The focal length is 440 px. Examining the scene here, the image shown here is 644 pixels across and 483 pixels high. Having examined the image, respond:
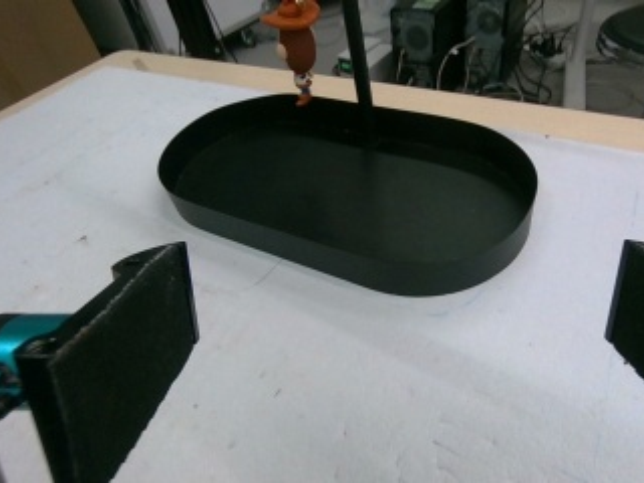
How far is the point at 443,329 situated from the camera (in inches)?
9.39

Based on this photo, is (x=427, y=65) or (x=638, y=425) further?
(x=427, y=65)

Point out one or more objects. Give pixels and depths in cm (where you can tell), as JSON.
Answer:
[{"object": "thin black post", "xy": [361, 69], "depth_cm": 32.4}, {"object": "tray", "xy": [232, 214]}]

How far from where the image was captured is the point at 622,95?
1.430m

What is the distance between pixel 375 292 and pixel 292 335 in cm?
5.5

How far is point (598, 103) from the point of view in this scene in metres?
1.424

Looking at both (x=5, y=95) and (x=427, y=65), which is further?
(x=5, y=95)

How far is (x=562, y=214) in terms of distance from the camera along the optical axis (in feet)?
0.921

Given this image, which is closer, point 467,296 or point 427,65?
point 467,296

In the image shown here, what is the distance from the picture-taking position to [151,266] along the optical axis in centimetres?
8.0

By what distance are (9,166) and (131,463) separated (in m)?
0.383

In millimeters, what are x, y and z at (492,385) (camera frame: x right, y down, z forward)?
(85, 72, 211)

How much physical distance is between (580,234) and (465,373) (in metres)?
0.126

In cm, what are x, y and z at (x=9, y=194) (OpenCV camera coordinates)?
(-29.0, -4.4, 42.6)

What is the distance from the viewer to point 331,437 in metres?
0.209

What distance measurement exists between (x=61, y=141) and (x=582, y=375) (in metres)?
0.524

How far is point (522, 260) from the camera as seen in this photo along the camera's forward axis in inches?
10.25

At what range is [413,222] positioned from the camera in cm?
30.0
